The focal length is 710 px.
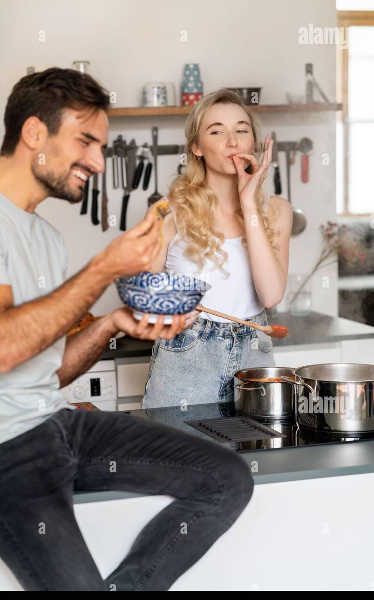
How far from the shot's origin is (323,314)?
10.5 feet

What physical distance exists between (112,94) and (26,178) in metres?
1.86

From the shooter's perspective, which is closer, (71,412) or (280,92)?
(71,412)

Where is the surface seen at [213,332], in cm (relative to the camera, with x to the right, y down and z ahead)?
(7, 9, 188)

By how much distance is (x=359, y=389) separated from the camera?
1432mm

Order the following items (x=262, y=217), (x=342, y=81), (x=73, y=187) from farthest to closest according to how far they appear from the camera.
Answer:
(x=342, y=81) > (x=262, y=217) > (x=73, y=187)

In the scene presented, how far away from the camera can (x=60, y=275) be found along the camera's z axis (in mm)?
1323

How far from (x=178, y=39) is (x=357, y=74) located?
2.90ft

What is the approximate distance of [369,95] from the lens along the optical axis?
334 centimetres

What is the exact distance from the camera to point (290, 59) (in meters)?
3.08

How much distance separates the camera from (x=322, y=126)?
313cm

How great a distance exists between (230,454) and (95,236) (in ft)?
6.46

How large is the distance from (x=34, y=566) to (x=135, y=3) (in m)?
2.48

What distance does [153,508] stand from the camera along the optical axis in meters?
1.26

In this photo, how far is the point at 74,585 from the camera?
3.40 feet

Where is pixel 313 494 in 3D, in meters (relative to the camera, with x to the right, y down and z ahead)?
(0.24, 0.36, 1.33)

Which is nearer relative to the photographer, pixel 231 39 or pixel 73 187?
pixel 73 187

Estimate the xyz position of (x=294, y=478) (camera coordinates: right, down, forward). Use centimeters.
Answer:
(20, 33, 131)

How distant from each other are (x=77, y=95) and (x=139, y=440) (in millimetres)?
603

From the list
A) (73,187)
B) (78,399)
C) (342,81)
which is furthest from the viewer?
(342,81)

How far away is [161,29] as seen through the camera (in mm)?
2976
